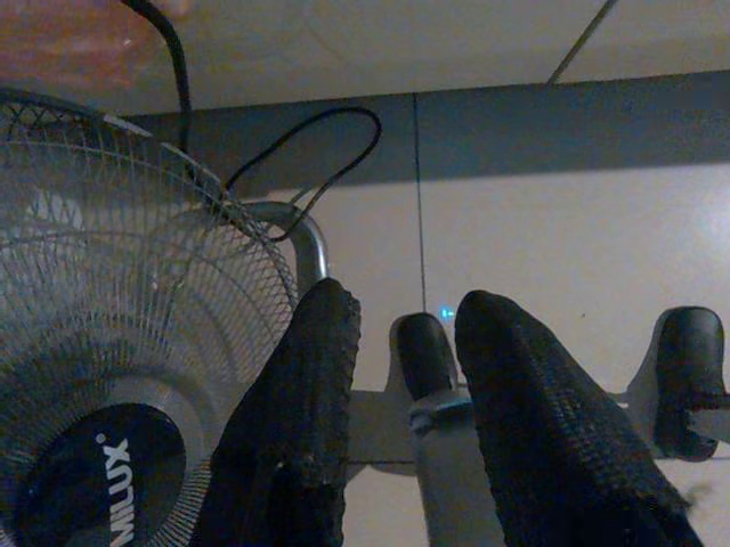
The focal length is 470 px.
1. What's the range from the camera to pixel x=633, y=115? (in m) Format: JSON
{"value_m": 0.611}
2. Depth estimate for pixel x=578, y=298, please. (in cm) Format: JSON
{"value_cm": 61.9}
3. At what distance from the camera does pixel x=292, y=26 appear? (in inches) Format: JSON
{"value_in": 14.7}
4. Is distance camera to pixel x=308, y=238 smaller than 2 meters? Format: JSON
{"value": true}
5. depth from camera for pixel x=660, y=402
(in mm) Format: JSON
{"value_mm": 597}
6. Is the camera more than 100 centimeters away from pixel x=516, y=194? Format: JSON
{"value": false}
